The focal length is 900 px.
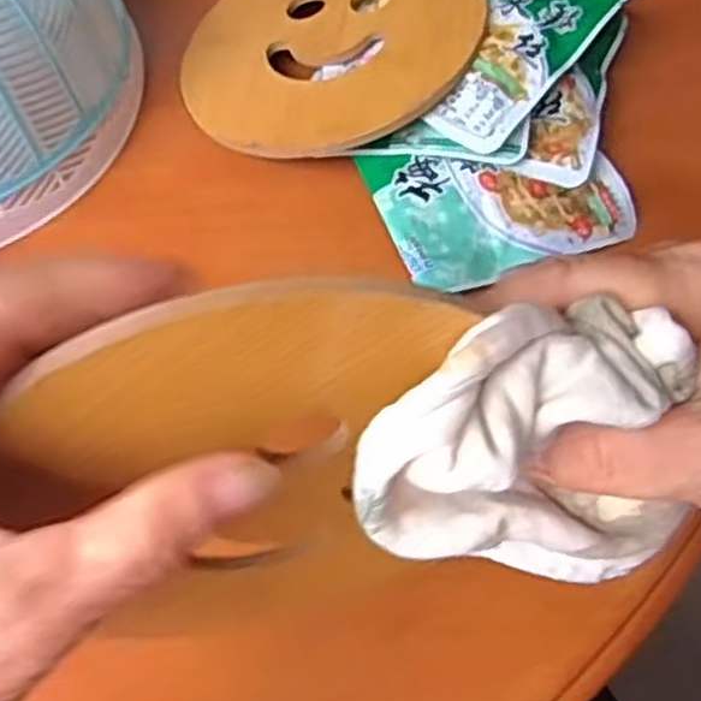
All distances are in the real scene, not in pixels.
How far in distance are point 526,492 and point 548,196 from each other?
24.5 centimetres

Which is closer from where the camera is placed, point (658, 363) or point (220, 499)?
point (220, 499)

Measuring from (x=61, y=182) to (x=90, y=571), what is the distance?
1.043ft

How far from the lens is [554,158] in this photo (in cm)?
44.6

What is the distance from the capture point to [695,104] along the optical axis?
0.49 meters

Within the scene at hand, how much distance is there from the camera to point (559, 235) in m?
0.43

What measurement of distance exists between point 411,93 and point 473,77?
0.03 metres

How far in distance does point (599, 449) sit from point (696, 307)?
0.141ft

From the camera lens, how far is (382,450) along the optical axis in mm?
200

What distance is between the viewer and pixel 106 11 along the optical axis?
1.522 ft

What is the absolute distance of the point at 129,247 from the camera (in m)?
0.44

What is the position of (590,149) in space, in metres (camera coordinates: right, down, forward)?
(0.120, -0.100, 0.447)

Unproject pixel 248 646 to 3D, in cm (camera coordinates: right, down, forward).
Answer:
(-4.0, 11.5, 34.7)

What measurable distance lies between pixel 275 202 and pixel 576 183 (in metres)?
0.15

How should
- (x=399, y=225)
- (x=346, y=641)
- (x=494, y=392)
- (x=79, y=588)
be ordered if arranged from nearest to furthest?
(x=79, y=588), (x=494, y=392), (x=346, y=641), (x=399, y=225)

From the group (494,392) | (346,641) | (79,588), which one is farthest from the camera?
(346,641)

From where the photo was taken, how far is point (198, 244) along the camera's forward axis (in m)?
0.44

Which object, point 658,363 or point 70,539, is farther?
point 658,363

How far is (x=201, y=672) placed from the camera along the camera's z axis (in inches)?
13.61

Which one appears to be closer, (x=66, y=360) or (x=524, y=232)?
(x=66, y=360)

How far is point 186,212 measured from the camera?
45.0cm

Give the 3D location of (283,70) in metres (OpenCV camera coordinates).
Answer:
(-0.035, -0.147, 0.481)

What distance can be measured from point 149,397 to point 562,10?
1.153 ft
